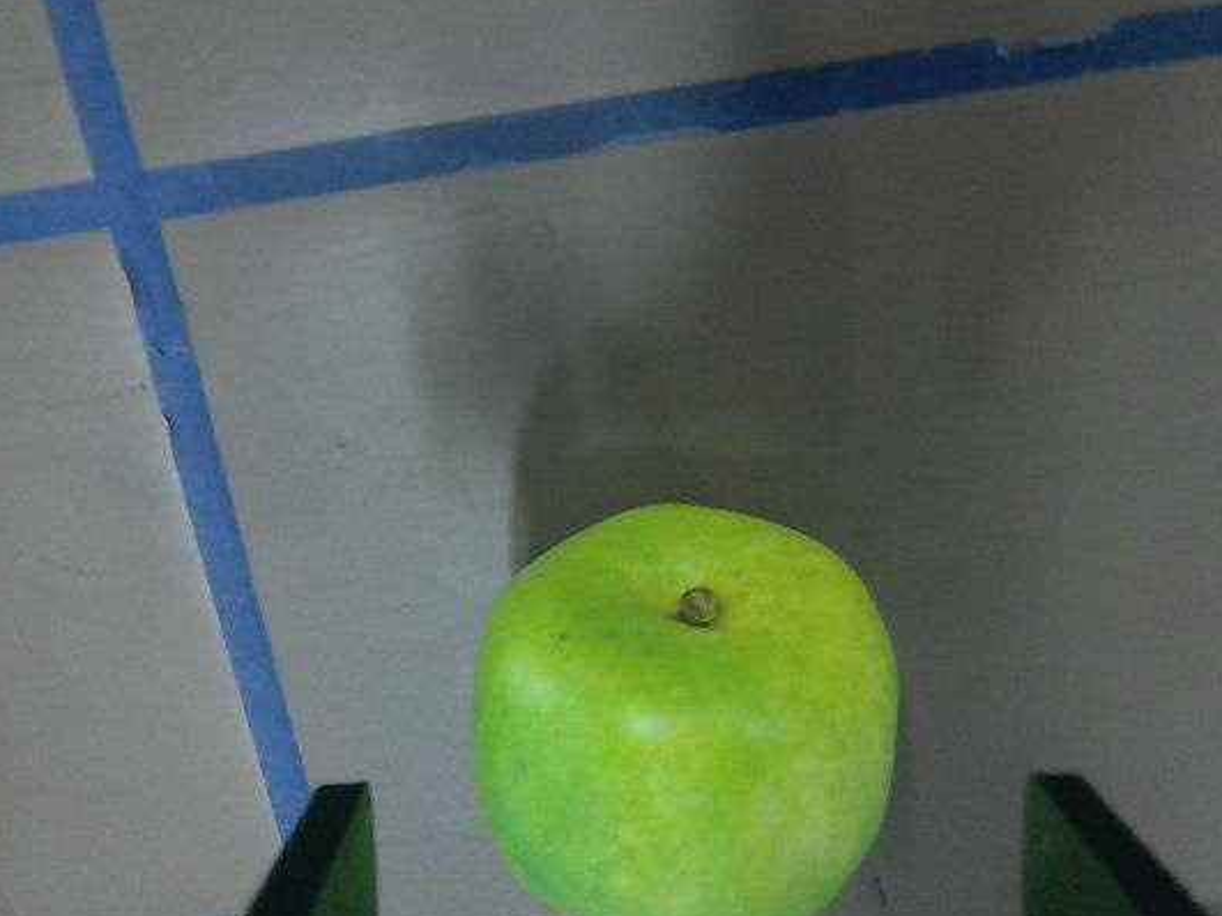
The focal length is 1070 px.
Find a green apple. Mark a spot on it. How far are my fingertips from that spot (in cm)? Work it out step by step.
Where the fingertips would meet: at (692, 801), depth ≈ 16.0 cm
Green apple: at (686, 677), depth ≈ 17.4 cm
Forward = object depth − fingertip depth = 17.4 − 16.0 = 1.4 cm
Right of the fingertips ≈ 0.0 cm
Down from the fingertips ≈ -1.5 cm
Distance = √(forward² + right² + down²) = √(1.4² + 0.0² + (-1.5)²) = 2.1 cm
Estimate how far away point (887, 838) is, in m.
0.26
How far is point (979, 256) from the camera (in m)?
0.22
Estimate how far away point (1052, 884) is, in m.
0.14
